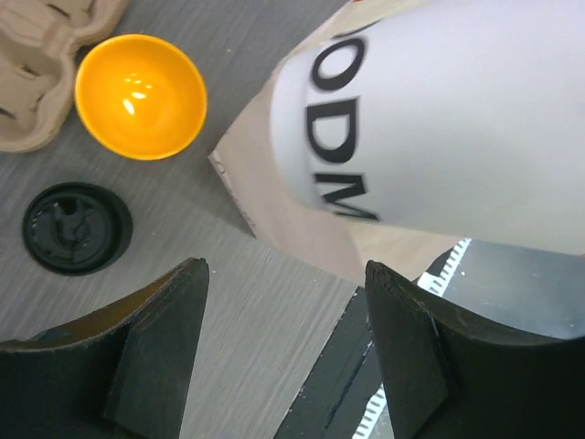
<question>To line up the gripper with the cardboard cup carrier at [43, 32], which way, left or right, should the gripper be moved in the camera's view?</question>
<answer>left</answer>
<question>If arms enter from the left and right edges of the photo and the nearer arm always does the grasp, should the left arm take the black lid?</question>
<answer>yes</answer>
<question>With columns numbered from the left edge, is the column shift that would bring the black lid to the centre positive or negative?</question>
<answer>positive</answer>
